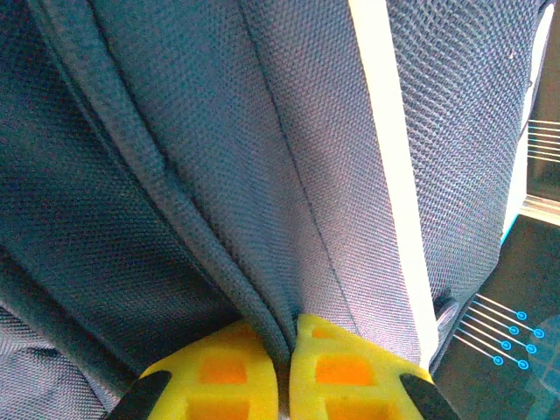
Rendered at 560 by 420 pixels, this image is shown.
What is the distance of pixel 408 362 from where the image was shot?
66mm

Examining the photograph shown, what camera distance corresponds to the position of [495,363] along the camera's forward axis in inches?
28.24

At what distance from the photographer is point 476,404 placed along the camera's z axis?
0.70 meters

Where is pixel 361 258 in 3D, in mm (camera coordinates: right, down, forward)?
(26, 15, 108)

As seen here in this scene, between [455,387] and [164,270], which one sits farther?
[455,387]

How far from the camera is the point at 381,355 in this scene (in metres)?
0.07

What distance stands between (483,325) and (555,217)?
0.969 ft

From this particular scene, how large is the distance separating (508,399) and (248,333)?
843mm

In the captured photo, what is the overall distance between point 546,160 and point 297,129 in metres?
0.80

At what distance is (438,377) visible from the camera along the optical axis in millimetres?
757

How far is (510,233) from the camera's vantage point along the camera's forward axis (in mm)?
821

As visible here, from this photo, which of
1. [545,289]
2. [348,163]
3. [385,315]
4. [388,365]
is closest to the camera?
[388,365]

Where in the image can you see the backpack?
(262, 157)

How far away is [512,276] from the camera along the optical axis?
776 millimetres

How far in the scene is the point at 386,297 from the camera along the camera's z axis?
0.12m

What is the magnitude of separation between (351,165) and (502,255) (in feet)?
2.91

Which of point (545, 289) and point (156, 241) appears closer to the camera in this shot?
point (156, 241)

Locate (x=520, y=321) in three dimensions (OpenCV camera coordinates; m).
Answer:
(0.521, 0.243, 0.730)
